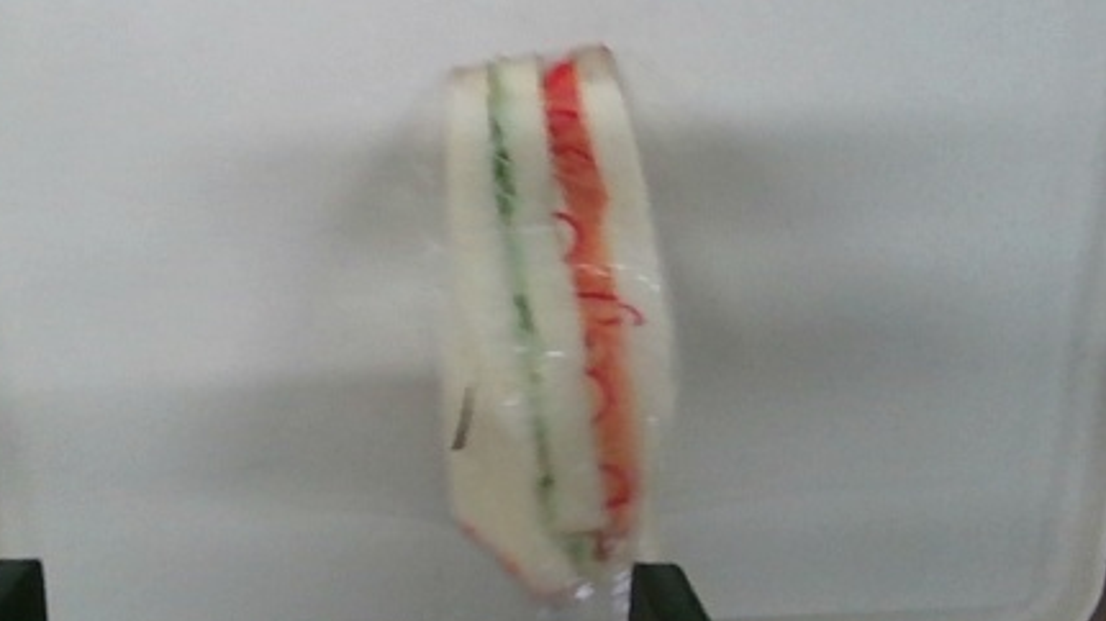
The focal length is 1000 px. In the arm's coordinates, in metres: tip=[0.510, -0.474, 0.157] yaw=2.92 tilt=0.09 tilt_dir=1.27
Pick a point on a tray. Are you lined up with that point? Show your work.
Tray: at (106, 142)
Going straight down, the gripper lands at: (381, 300)
Error right in the picture ~ -0.082 m
Error up in the picture ~ 0.051 m
Picture right, in the arm's axes = (cos(yaw), sin(yaw)) = (cos(2.92), sin(2.92)) = (-0.976, 0.220)
Picture up, in the arm's axes = (-sin(yaw), cos(yaw)) = (-0.220, -0.976)
Move = error right * picture right + error up * picture up = -0.082 * (-0.976, 0.220) + 0.051 * (-0.220, -0.976) = (0.069, -0.068) m
New position = tip + move = (0.510, -0.474) + (0.069, -0.068) = (0.579, -0.542) m
Distance to move = sqrt(0.069**2 + (-0.068)**2) = 0.097 m
Lined up (within 0.02 m)? 0.097 >= 0.02, so no
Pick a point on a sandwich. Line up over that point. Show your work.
Sandwich: at (550, 322)
Going straight down, the gripper lands at: (381, 300)
Error right in the picture ~ 0.043 m
Error up in the picture ~ 0.017 m (measured in the arm's xy plane; from this camera angle, the point appears below the landing spot)
Picture right, in the arm's axes = (cos(yaw), sin(yaw)) = (cos(2.92), sin(2.92)) = (-0.976, 0.220)
Picture up, in the arm's axes = (-sin(yaw), cos(yaw)) = (-0.220, -0.976)
Move = error right * picture right + error up * picture up = 0.043 * (-0.976, 0.220) + 0.017 * (-0.220, -0.976) = (-0.046, -0.007) m
New position = tip + move = (0.510, -0.474) + (-0.046, -0.007) = (0.464, -0.481) m
Distance to move = sqrt((-0.046)**2 + (-0.007)**2) = 0.047 m
Lined up before moving (within 0.02 m)? 0.047 >= 0.02, so no
